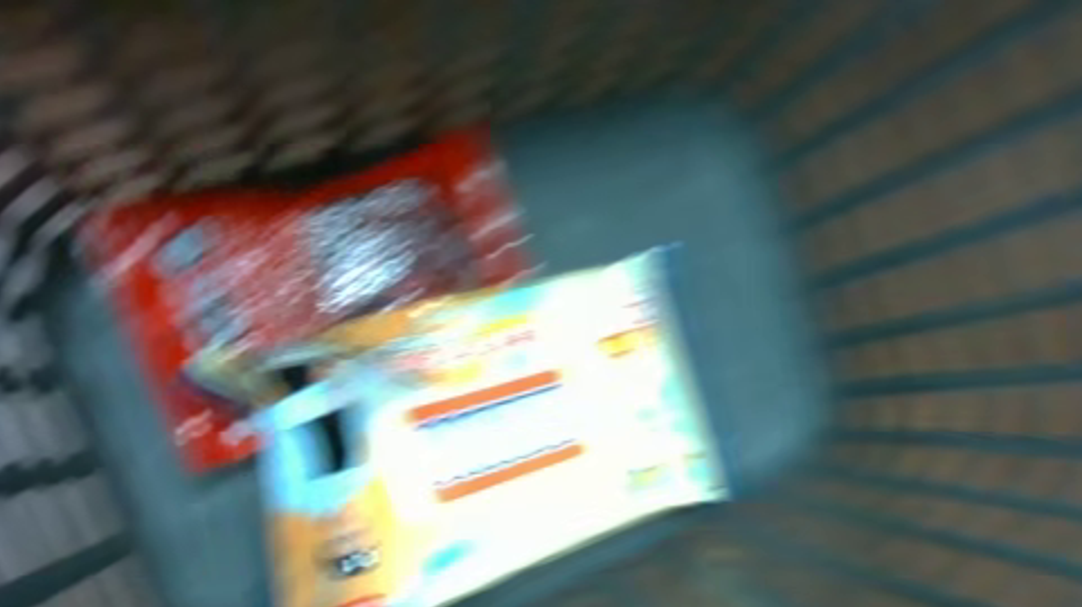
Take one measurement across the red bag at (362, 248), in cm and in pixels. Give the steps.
Actual size ≈ 17.2 cm
Opposite edges: (138, 350), (505, 183)
Size in the image = √((505 − 138)² + (350 − 183)²) = 403 px
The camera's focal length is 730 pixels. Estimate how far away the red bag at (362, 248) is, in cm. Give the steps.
Depth = focal length × actual size / size in the image = 730 × 17.2 / 403 = 31.2 cm
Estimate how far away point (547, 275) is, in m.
0.36
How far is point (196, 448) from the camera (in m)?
0.30
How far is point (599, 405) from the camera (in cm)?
36.1
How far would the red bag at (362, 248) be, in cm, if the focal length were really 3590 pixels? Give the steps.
Depth = focal length × actual size / size in the image = 3590 × 17.2 / 403 = 153.2 cm
